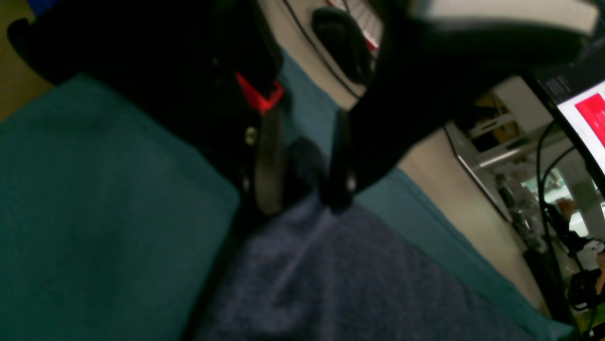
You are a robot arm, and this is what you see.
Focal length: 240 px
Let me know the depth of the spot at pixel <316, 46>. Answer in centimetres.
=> Close to 27.0 cm.
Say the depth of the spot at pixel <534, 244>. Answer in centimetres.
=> I'd estimate 59.3 cm.
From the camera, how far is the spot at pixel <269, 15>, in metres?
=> Around 0.231 m.
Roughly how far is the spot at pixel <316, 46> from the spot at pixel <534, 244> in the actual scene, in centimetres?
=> My estimate is 69.1 cm.
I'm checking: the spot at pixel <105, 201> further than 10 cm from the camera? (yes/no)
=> no
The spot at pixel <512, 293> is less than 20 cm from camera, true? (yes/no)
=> no
